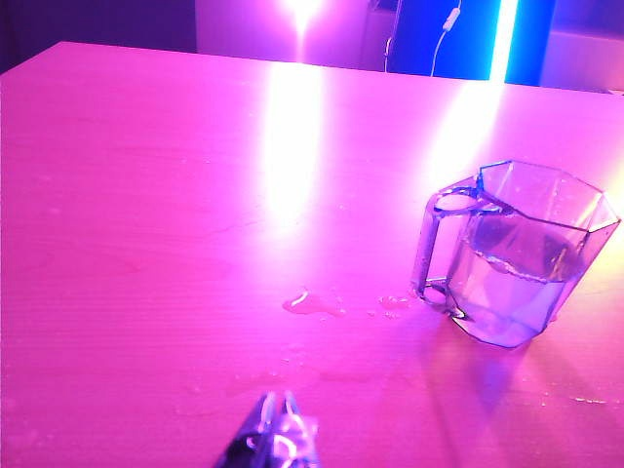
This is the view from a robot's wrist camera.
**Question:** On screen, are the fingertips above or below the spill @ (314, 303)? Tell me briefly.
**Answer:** In the picture, the fingertips are below the spill @ (314, 303).

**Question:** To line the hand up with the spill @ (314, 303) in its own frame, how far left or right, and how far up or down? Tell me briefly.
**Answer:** Move 0.3 cm to the right and 11.3 cm down.

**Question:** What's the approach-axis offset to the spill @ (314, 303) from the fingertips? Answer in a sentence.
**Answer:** The forward offset of the spill @ (314, 303) from the gripper's fingertips along the approach axis is 18.3 cm.

